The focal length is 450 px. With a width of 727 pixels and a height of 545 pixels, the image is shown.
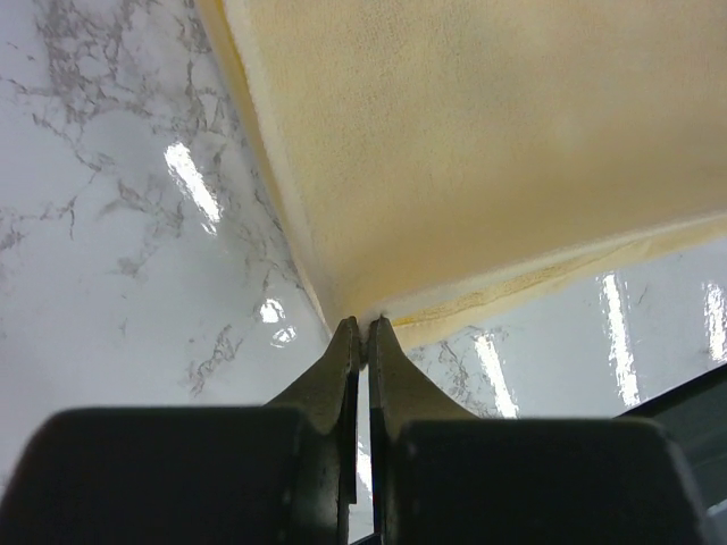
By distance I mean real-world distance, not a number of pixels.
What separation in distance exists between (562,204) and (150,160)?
173 millimetres

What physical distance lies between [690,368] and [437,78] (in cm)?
23.9

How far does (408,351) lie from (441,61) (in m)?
0.13

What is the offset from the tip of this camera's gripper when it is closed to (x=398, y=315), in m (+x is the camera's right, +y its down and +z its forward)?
(0.015, 0.001, 0.061)

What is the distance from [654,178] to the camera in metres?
0.20

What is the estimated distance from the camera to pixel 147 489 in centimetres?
3.1

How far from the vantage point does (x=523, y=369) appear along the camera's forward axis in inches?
9.58

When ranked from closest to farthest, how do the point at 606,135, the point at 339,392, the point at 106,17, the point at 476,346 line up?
the point at 339,392 → the point at 106,17 → the point at 606,135 → the point at 476,346

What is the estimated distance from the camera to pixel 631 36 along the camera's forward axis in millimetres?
180

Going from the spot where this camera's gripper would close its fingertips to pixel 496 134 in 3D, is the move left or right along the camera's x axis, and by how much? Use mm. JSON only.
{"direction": "right", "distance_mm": 54}

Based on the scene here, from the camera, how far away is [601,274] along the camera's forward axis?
0.23 metres

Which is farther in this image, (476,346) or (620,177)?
(476,346)

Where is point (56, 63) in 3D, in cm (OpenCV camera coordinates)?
(-10.7, -7.2, 15.0)

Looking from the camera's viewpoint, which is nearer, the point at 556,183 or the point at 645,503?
the point at 645,503

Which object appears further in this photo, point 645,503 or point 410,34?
point 410,34

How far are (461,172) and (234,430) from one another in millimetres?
171

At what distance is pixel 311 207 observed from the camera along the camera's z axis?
0.18m

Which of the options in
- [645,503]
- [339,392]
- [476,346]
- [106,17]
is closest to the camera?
[645,503]

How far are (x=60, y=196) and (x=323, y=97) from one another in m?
0.10

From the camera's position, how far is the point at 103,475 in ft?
0.10

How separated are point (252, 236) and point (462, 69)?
4.23 inches

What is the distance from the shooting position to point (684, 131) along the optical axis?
0.20 m

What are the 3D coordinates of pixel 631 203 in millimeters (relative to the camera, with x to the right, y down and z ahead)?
(121, -33, 205)

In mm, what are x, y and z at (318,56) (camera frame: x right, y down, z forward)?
(-19, -80, 163)

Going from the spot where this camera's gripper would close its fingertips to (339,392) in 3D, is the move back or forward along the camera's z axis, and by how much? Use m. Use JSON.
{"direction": "back", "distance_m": 0.061}

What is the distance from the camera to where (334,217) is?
18.5 centimetres

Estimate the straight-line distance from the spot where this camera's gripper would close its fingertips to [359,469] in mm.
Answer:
59
